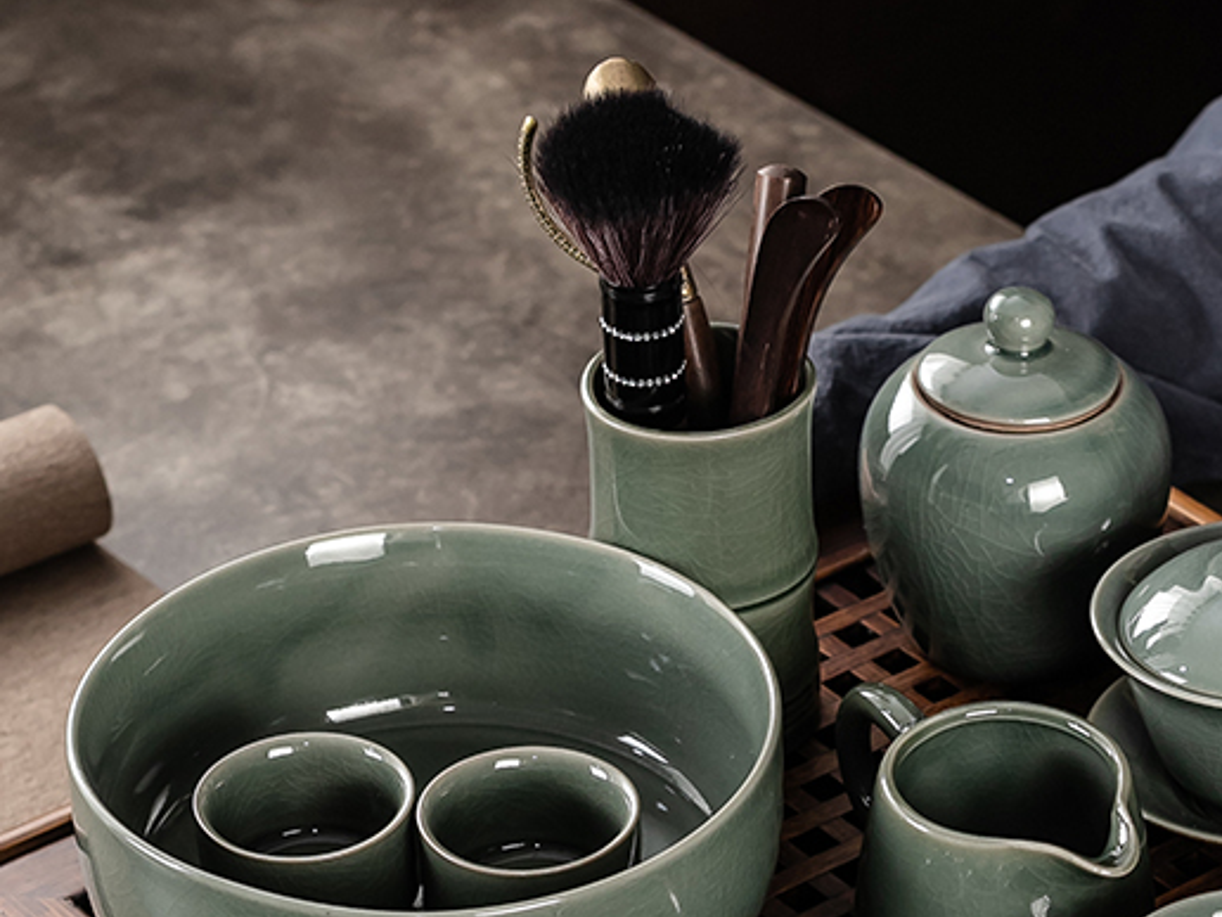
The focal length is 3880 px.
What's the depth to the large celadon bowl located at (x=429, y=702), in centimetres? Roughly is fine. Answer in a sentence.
The depth of the large celadon bowl located at (x=429, y=702) is 112 centimetres.
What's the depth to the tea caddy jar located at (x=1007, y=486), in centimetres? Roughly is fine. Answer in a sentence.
The distance from the camera to the tea caddy jar located at (x=1007, y=486) is 112 centimetres.
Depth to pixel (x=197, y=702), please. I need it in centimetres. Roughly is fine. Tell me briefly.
The z-distance from the camera to pixel (x=197, y=702) is 108 centimetres.
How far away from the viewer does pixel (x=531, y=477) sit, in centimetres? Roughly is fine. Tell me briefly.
The distance between the lens and pixel (x=531, y=477) is 138 centimetres.
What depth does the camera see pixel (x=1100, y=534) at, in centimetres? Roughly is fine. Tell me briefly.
The camera depth at pixel (x=1100, y=534) is 113 centimetres.
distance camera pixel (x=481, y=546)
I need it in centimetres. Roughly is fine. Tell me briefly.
From the lens, pixel (x=481, y=546) is about 111 centimetres away.
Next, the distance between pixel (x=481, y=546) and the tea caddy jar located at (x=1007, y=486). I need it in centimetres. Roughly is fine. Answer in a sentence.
The Euclidean distance from pixel (x=481, y=546) to the tea caddy jar located at (x=1007, y=486) measures 15 centimetres.
